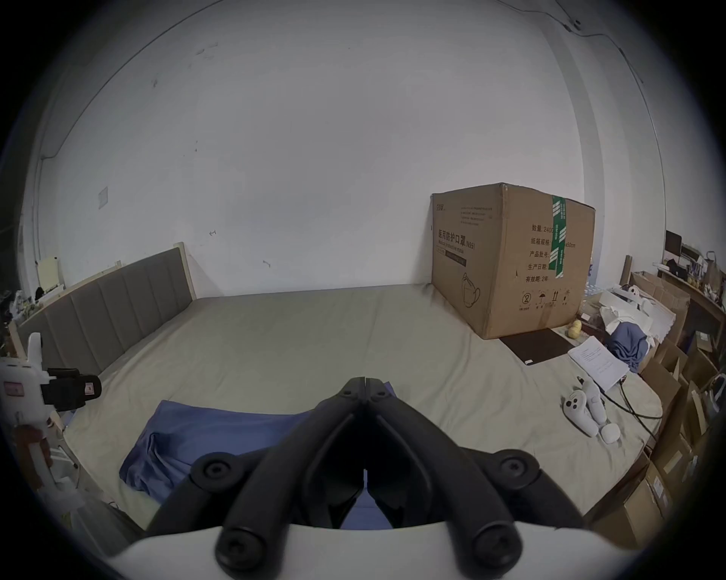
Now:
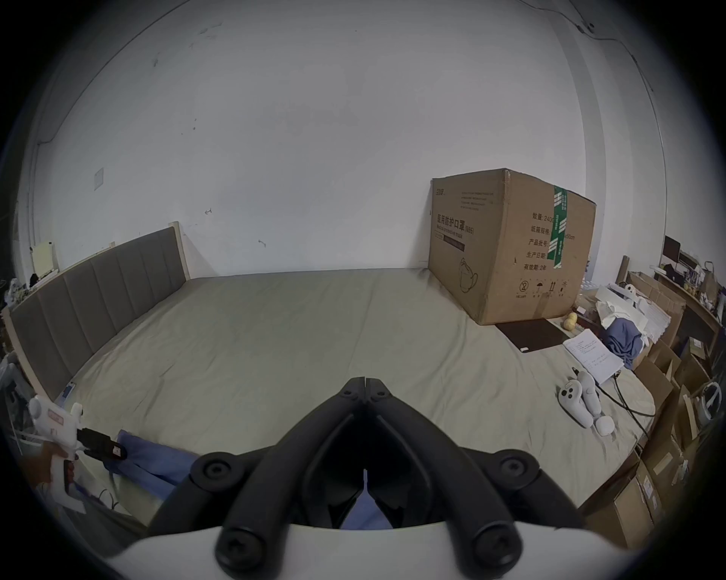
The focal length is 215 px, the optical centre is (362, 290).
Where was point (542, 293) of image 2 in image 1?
[545, 304]
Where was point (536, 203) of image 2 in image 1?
[535, 215]
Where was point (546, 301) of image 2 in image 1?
[549, 311]
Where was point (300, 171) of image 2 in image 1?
[301, 192]
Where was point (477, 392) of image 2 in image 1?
[482, 407]
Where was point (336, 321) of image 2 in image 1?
[342, 341]
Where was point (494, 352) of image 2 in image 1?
[498, 366]
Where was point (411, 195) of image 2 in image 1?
[412, 211]
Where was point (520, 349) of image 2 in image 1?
[524, 362]
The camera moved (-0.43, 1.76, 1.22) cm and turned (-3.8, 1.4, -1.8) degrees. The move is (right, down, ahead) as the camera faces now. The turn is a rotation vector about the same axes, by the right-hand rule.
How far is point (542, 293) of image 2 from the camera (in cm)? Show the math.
In image 1: (545, 304)
Lens distortion: too large to triangulate
Estimated depth ≈ 60.3 cm
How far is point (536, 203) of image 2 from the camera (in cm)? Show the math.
In image 1: (535, 215)
Lens distortion: too large to triangulate
Estimated depth ≈ 47.6 cm
